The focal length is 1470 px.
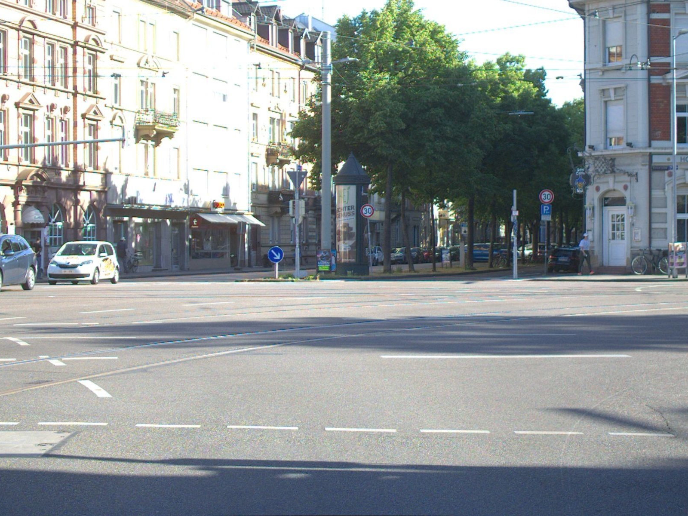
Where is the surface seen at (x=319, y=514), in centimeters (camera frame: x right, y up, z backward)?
(-13, -135, -781)

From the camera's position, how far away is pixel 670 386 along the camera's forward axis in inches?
562

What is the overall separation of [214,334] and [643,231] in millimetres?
40166

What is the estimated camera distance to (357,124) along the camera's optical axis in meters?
68.7

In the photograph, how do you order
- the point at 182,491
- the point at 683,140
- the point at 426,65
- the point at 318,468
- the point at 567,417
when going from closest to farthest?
the point at 182,491
the point at 318,468
the point at 567,417
the point at 683,140
the point at 426,65

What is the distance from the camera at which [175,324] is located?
2218 centimetres

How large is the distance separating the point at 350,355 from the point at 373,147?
54.1 meters

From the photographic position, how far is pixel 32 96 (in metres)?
67.9

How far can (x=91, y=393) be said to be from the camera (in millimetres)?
12902

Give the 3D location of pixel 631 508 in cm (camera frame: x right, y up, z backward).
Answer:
(160, -138, -821)

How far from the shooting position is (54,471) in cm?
875

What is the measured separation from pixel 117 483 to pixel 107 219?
68416 mm

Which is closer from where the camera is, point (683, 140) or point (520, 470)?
point (520, 470)

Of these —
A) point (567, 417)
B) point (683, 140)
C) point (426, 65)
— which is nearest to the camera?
point (567, 417)

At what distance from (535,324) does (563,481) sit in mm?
13656

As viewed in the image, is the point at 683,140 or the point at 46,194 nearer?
the point at 683,140

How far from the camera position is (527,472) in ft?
30.4

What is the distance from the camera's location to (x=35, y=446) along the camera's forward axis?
9.82 meters

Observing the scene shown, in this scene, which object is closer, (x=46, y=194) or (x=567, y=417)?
(x=567, y=417)

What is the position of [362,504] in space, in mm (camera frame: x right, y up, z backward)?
(102, -1348, -8123)

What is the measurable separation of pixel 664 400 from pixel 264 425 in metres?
4.02

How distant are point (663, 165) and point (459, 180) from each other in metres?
22.9

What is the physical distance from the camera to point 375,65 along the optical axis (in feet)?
221
